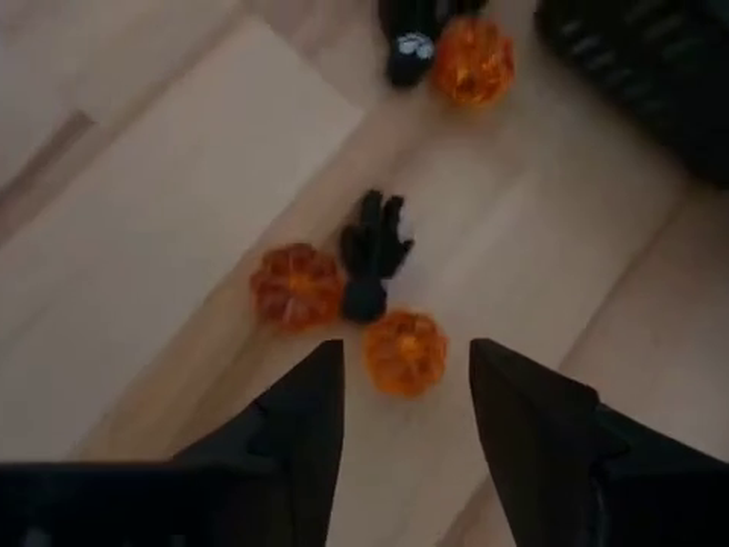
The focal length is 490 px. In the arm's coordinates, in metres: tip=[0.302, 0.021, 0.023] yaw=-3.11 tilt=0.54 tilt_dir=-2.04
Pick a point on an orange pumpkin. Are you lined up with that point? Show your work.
Orange pumpkin: pixel (406, 350)
Going straight down, the gripper lands at: (386, 359)
Gap right in the image ≈ 0.005 m
Gap up in the image ≈ 0.002 m
Image right, in the arm's axes = (cos(yaw), sin(yaw)) = (cos(-3.11), sin(-3.11)) = (-1.000, -0.032)
Image up, in the arm's axes = (-sin(yaw), cos(yaw)) = (0.032, -1.000)
Move = gap right × image right + gap up × image up = 0.005 × (-1.000, -0.032) + 0.002 × (0.032, -1.000) = (-0.005, -0.002) m
Goal = tip + move = (0.302, 0.021) + (-0.005, -0.002) = (0.297, 0.019) m
Distance to move = √((-0.005)² + (-0.002)²) = 0.005 m
Lined up (within 0.02 m)? 0.005 < 0.02, so yes
